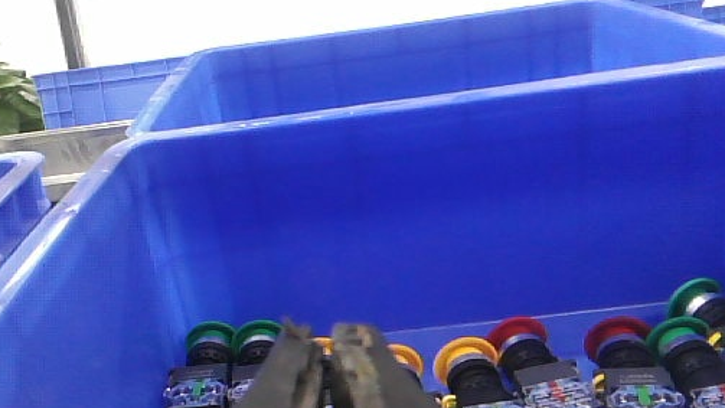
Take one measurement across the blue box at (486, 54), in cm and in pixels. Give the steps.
Physical size ~ 42.4 cm
Edges: (152, 98), (706, 26)
Size in the image = sqrt((706 - 152)**2 + (98 - 26)**2) = 559 px
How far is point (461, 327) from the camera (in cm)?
48.1
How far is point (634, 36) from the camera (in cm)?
63.4
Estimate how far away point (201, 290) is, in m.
0.47
